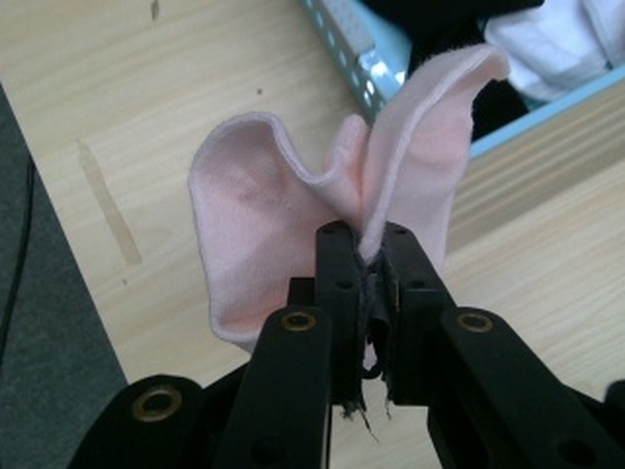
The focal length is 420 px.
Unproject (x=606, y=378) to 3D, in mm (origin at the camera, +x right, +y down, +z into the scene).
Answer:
(178, 87, 250)

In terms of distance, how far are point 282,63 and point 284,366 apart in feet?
0.842

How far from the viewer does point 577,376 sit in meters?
0.250

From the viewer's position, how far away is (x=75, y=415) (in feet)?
2.792

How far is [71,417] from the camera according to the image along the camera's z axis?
850mm

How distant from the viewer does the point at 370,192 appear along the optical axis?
0.100 metres

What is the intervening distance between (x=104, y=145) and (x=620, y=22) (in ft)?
1.118

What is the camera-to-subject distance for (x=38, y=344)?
2.854ft

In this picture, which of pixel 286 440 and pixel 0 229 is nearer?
pixel 286 440

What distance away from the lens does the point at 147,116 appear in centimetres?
27.5

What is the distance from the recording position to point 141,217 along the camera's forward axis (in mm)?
265

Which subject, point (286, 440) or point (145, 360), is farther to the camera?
point (145, 360)

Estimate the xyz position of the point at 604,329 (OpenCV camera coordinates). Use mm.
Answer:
(180, 58, 254)

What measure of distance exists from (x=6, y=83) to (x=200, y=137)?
13.4 centimetres

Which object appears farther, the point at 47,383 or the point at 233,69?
the point at 47,383

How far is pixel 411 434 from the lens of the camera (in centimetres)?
24.5

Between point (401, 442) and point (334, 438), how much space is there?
1.53 inches

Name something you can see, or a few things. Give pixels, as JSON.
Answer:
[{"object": "sock", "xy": [301, 196]}]
